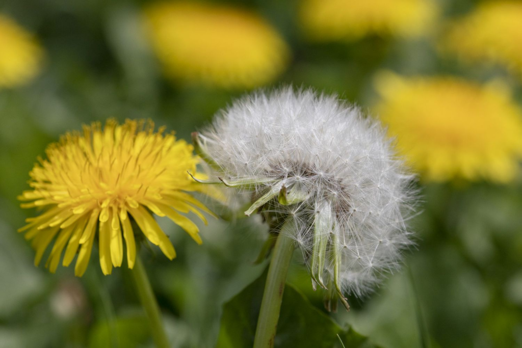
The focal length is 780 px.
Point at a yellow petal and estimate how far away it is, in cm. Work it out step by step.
Location: (115, 240)
Edges: (114, 207), (117, 266)
Span in the image = √((117 - 114)² + (266 - 207)²) = 59 px
Real span ≈ 1.1 cm
Distance from the camera = focal length · real span / span in the image = 780 · 1.1 / 59 = 14.5 cm
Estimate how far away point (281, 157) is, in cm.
15.2
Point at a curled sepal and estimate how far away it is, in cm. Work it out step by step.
Location: (320, 242)
Edges: (314, 289), (324, 203)
Span in the image = √((324 - 314)² + (289 - 203)²) = 87 px
Real span ≈ 1.6 cm
Distance from the camera = focal length · real span / span in the image = 780 · 1.6 / 87 = 14.3 cm
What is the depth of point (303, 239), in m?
0.145
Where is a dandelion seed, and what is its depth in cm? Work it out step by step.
Location: (319, 182)
Edges: (239, 101), (397, 263)
Span in the image = √((397 - 239)² + (263 - 101)²) = 226 px
Real span ≈ 4.5 cm
Distance from the camera = focal length · real span / span in the image = 780 · 4.5 / 226 = 15.5 cm
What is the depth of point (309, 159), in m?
0.152
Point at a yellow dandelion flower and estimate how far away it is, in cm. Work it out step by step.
Location: (111, 193)
Edges: (19, 230), (197, 159)
Span in the image = √((197 - 19)² + (230 - 159)²) = 192 px
Real span ≈ 3.8 cm
Distance from the camera = focal length · real span / span in the image = 780 · 3.8 / 192 = 15.4 cm
